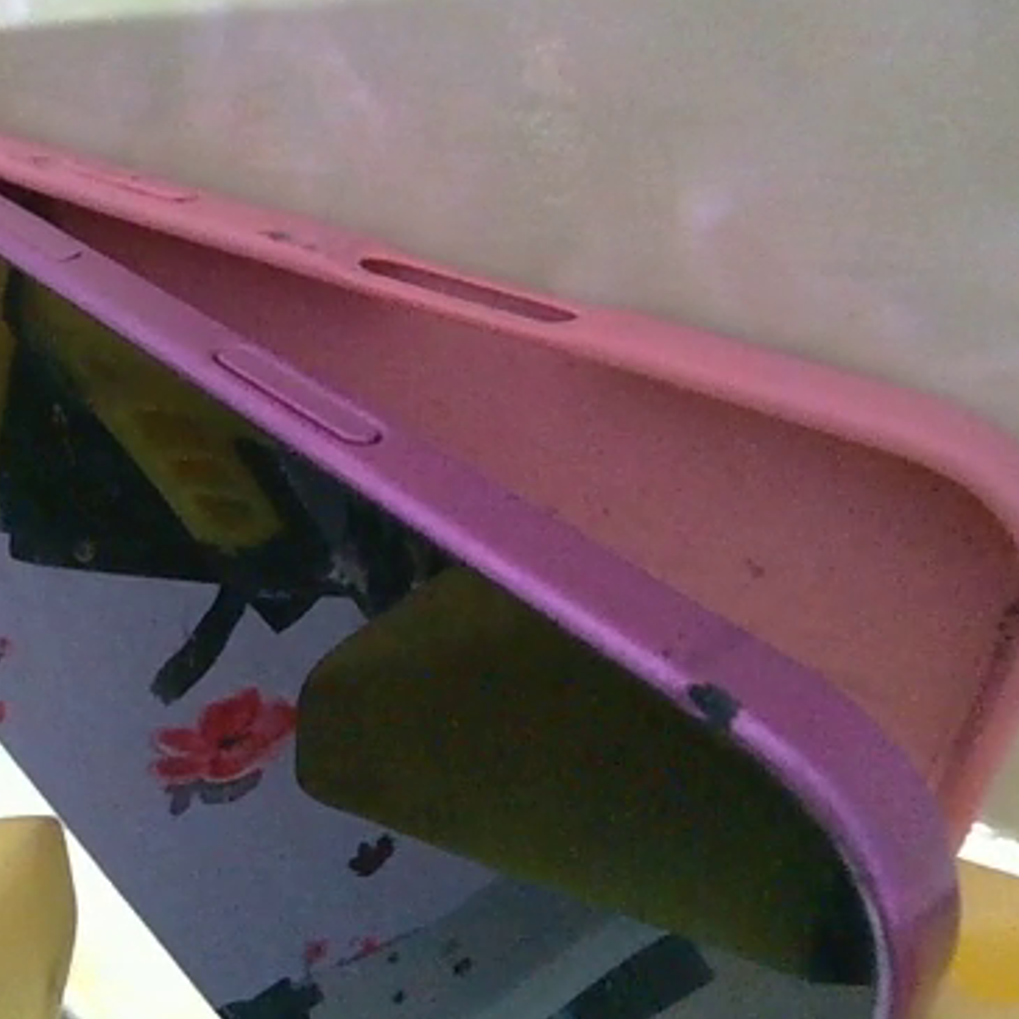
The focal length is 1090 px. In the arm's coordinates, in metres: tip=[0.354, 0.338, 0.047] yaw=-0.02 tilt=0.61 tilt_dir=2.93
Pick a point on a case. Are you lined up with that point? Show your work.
Case: pixel (665, 464)
Going straight down, the gripper lands at: (544, 695)
Offset right in the image ≈ 0.013 m
Offset up in the image ≈ 0.031 m
Image right, in the arm's axes = (cos(yaw), sin(yaw)) = (cos(-0.02), sin(-0.02)) = (1.000, -0.020)
Image up, in the arm's axes = (-sin(yaw), cos(yaw)) = (0.020, 1.000)
Move = offset right × image right + offset up × image up = 0.013 × (1.000, -0.020) + 0.031 × (0.020, 1.000) = (0.014, 0.031) m
Target = tip + move = (0.354, 0.338) + (0.014, 0.031) = (0.368, 0.369) m
Length of the move = √(0.014² + 0.031²) = 0.034 m
Lined up (within 0.02 m)? 0.034 ≥ 0.02, so no
